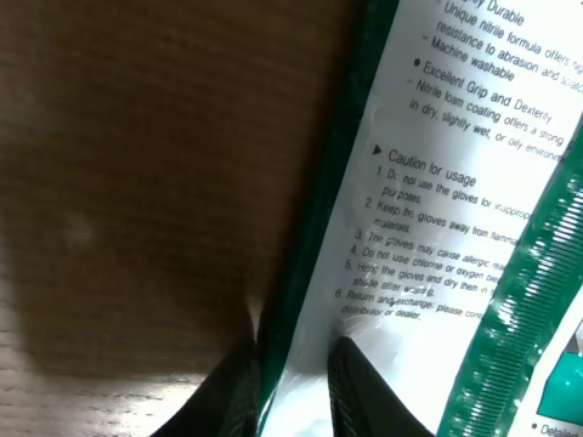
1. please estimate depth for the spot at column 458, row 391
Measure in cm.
11.0 centimeters
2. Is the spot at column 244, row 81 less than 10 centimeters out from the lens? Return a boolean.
True
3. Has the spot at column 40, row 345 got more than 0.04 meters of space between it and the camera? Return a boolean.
True
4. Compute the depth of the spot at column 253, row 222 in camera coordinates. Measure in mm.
91 millimeters
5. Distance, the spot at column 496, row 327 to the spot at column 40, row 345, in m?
0.112 meters
